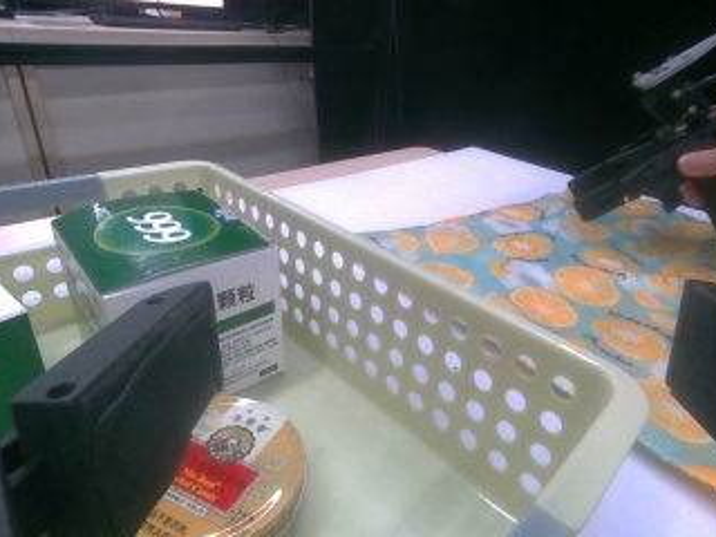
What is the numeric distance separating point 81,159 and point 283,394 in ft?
4.620

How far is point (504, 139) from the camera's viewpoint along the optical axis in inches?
43.48

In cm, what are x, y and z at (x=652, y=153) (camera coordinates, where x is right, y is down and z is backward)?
(25.7, -10.1, -40.2)

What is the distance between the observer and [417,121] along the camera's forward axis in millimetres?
1426

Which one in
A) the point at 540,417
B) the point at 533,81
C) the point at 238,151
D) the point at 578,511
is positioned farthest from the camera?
the point at 238,151

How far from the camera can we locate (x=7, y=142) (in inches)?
49.86

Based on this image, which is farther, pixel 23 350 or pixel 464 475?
pixel 464 475

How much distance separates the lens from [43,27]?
115.8cm

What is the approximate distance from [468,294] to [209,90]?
1589 millimetres

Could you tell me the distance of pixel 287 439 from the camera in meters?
0.192

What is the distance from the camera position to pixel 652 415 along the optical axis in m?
0.237

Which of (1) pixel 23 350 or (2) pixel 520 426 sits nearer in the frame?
(1) pixel 23 350

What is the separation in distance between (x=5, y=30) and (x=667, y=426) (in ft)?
4.692

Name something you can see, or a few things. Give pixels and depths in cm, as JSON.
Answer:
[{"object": "green-topped box", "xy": [173, 262], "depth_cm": 20.6}, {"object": "tin", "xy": [229, 470], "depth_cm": 18.0}]

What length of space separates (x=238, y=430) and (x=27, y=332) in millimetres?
83

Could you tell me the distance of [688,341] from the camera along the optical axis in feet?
0.274

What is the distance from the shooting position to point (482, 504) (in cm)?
19.5

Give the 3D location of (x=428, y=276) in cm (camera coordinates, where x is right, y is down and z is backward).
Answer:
(3.0, 0.3, -19.9)
